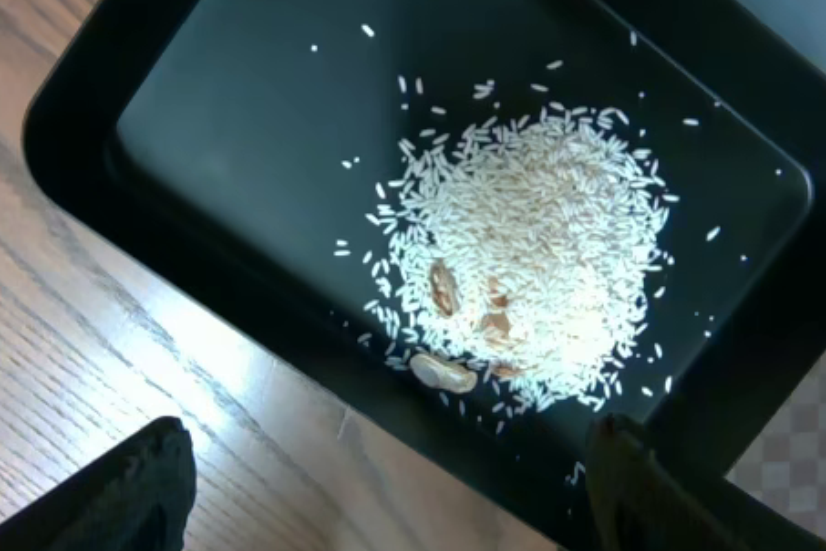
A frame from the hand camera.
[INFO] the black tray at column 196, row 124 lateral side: Left.
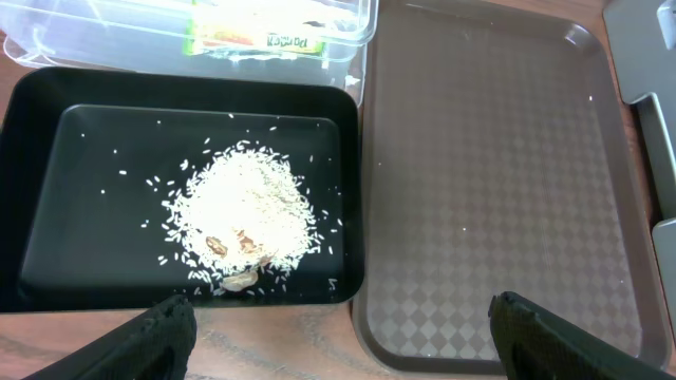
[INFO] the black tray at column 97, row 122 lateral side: Left.
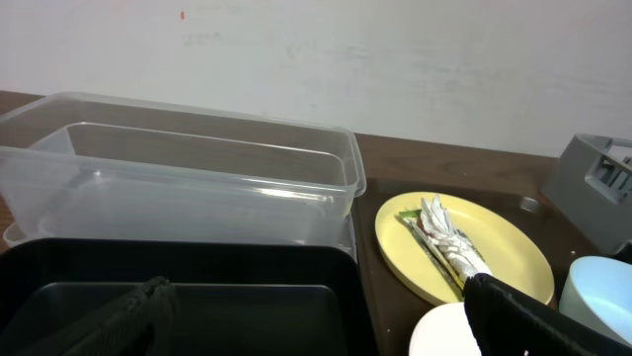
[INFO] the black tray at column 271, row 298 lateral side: Left.
